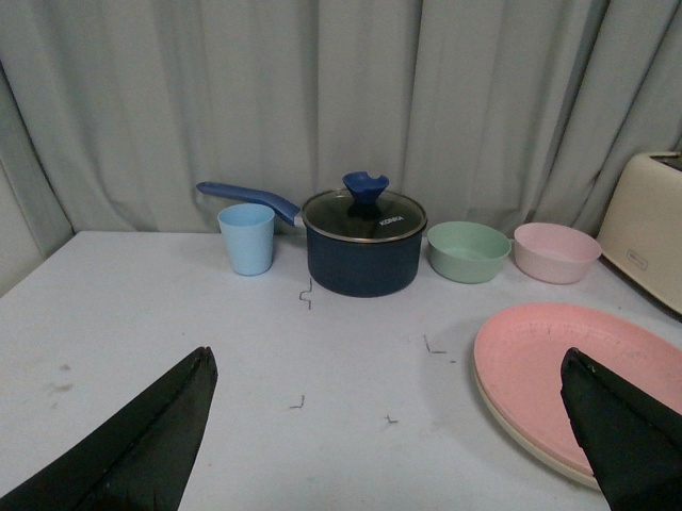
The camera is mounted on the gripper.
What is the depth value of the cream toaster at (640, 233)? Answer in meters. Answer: Its depth is about 0.580 meters.
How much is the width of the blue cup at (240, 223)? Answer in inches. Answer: About 2.5 inches across.
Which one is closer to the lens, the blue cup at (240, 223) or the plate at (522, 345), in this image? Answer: Pretty sure it's the plate.
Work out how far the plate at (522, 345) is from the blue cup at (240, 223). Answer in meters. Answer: Best guess: 0.400 meters.
